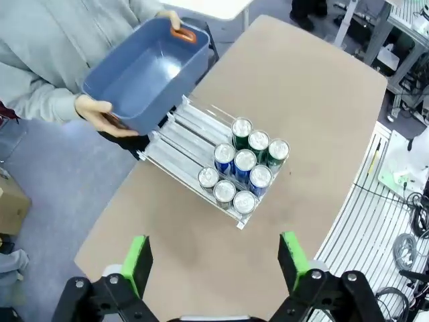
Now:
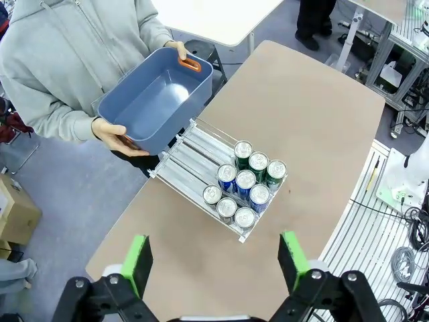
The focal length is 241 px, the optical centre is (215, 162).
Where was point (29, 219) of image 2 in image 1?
[19, 208]
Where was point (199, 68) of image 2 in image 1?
[194, 38]
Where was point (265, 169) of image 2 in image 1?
[266, 149]
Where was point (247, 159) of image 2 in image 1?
[246, 138]
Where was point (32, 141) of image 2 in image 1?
[20, 127]
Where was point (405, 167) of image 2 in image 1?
[408, 150]
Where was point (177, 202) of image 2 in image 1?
[169, 186]
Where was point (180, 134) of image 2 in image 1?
[172, 112]
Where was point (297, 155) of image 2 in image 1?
[298, 135]
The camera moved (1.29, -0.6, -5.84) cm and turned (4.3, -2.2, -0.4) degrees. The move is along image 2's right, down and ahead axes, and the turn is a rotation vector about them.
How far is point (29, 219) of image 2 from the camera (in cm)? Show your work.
Same point in image 1: (19, 208)
Lens distortion: too large to triangulate
Depth by eye ≈ 161.9 cm
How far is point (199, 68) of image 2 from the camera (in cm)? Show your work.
Same point in image 1: (194, 38)
Lens distortion: too large to triangulate
Depth by eye ≈ 62.2 cm
